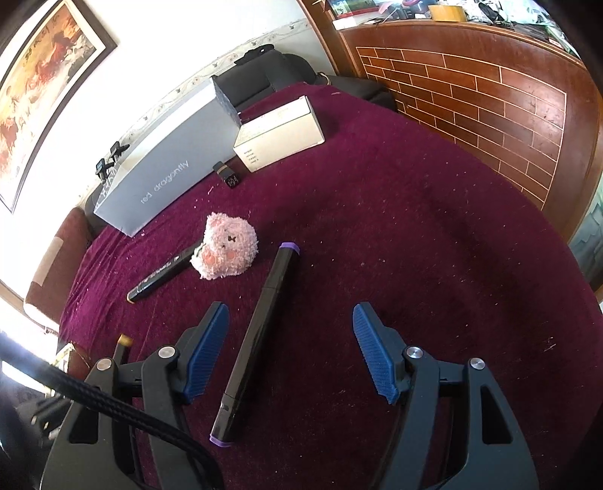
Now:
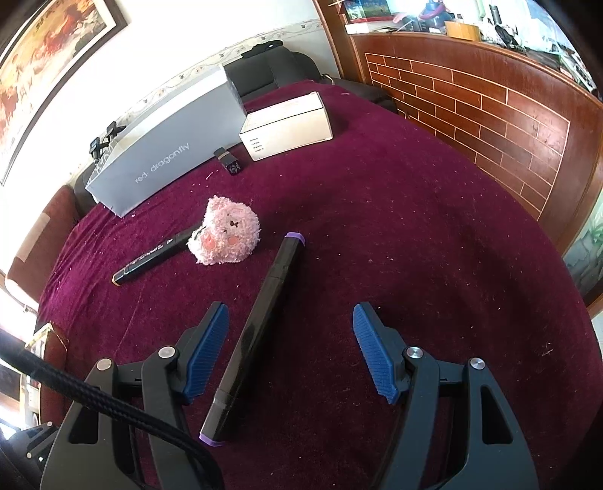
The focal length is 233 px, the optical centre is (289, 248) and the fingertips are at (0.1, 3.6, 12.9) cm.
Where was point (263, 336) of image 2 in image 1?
[263, 342]
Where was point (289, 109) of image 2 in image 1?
[280, 116]
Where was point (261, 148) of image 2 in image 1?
[256, 159]
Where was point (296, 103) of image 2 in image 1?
[286, 110]
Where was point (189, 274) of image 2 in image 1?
[196, 288]
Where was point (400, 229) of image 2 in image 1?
[393, 230]
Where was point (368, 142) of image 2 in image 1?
[359, 143]
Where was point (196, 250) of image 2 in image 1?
[198, 266]
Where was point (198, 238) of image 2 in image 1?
[199, 255]
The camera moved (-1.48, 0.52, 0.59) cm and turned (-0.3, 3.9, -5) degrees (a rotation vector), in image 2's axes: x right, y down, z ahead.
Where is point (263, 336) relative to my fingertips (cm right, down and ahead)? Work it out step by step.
In image 1: (263, 342)
Lens distortion: small
Corrected for the turn = (263, 342) rotated by (0.3, -3.9, 5) degrees = (239, 338)
Parallax in x = 239 - 263 = -24 px
Pixels from centre = 239 - 289 = -50 px
Depth = (focal length × move right - pixels from centre × move ahead) / parallax = (233 × (-1.48) - (-50) × 0.59) / (-24) = (-344.84 - (-29.5)) / (-24) = -315.34 / (-24) = 13.1 cm
Right of the camera ≈ -1.6 cm
Down from the camera ≈ 5.2 cm
From the fingertips = (right, down, depth) - fingertips = (-1.6, 5.2, 13.1) - (0.1, 3.6, 12.9) = (-1.7, 1.6, 0.2) cm
Between the fingers? maybe
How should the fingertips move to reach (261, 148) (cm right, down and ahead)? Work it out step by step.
In image 1: (256, 159)
Lens distortion: small
Corrected for the turn = (256, 159) rotated by (0.3, -3.9, 5) degrees = (248, 153)
Parallax in x = 248 - 261 = -13 px
Pixels from centre = 248 - 289 = -41 px
Depth = (focal length × move right - pixels from centre × move ahead) / parallax = (233 × (-1.48) - (-41) × 0.59) / (-13) = (-344.84 - (-24.19)) / (-13) = -320.65 / (-13) = 24.7 cm
Right of the camera ≈ -3.2 cm
Down from the camera ≈ -11.4 cm
From the fingertips = (right, down, depth) - fingertips = (-3.2, -11.4, 24.7) - (0.1, 3.6, 12.9) = (-3.3, -15.0, 11.8) cm
Between the fingers? no
